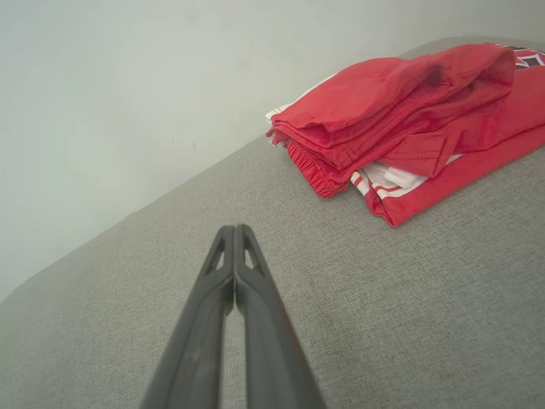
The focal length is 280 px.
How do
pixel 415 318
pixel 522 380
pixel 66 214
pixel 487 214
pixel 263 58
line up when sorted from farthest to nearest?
pixel 66 214 > pixel 263 58 > pixel 487 214 > pixel 415 318 > pixel 522 380

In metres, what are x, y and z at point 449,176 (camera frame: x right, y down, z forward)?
(0.126, -0.020, 0.213)

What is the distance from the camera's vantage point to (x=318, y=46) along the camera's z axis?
1.811 ft

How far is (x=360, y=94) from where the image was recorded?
0.783 feet

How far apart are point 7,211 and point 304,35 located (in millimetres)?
779

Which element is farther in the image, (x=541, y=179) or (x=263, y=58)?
(x=263, y=58)

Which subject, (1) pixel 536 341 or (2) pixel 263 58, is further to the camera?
(2) pixel 263 58

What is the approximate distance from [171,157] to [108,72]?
19.6 centimetres

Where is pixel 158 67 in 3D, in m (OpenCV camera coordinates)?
(-0.215, -0.259, 0.525)

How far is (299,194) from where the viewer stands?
28.6 centimetres

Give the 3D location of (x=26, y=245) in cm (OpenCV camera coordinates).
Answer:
(-65.7, 10.7, 66.9)

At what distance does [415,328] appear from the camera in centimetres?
16.1

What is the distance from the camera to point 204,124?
1.946 feet

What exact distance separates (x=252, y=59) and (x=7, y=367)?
62.2 centimetres

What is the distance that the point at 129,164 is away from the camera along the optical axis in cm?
61.0

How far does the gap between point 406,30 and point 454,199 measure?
0.49 meters

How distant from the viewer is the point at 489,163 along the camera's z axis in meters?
0.21

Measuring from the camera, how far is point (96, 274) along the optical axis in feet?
1.20

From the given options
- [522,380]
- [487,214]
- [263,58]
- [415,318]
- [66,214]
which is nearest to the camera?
[522,380]

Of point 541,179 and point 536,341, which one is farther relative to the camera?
point 541,179

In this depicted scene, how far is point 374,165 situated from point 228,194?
0.18 metres

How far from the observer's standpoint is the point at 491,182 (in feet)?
0.68

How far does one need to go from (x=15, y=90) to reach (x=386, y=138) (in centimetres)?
66.7
